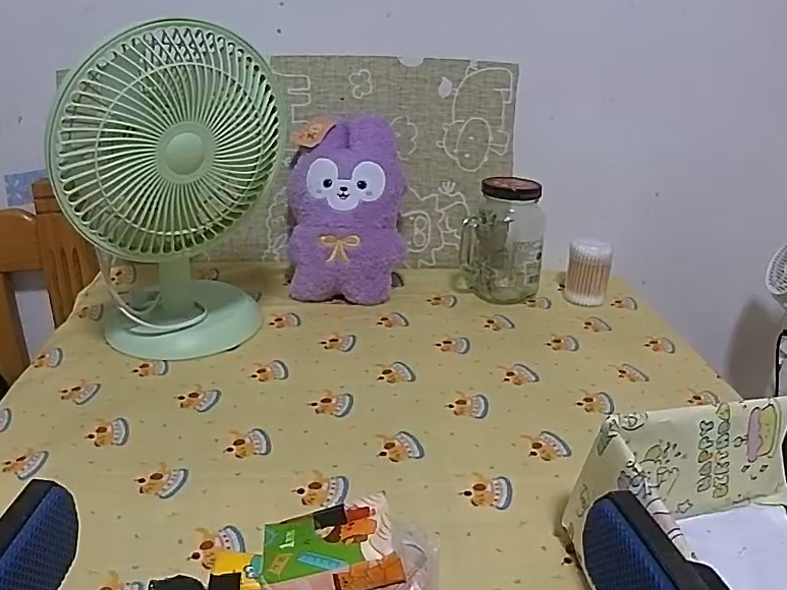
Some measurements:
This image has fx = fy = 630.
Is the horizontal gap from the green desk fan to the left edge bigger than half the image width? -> No
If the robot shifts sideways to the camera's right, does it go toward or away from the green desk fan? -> Away from
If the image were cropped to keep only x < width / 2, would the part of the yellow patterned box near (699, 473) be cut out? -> Yes
